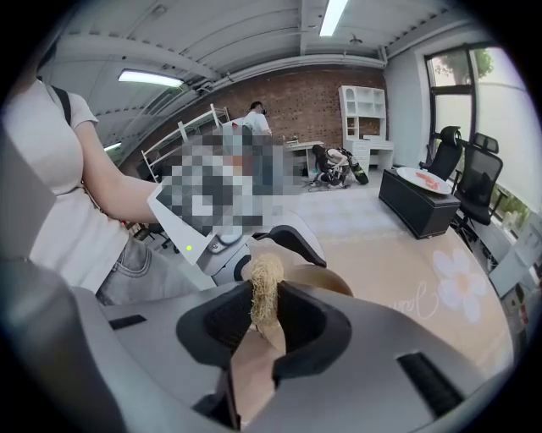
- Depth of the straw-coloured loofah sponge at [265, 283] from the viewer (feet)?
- Approx. 0.3 feet
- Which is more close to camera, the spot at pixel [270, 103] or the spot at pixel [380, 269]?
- The spot at pixel [380, 269]
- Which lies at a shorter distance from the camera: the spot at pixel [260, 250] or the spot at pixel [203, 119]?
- The spot at pixel [260, 250]
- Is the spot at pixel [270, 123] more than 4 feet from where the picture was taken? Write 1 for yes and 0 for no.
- 1
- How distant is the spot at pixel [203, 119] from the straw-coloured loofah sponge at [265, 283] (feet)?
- Approx. 11.7 feet
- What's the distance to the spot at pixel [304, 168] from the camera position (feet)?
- Approx. 9.7 feet
